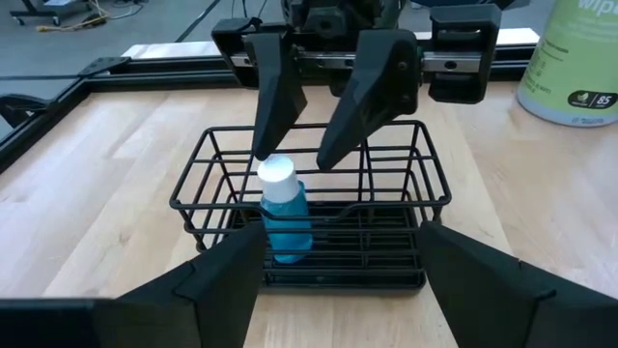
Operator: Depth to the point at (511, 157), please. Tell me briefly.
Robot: Estimated at 318 millimeters.
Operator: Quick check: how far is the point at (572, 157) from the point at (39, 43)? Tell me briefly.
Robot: Around 4281 millimeters, point to point.
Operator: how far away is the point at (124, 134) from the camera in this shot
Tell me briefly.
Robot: Close to 399 millimeters.
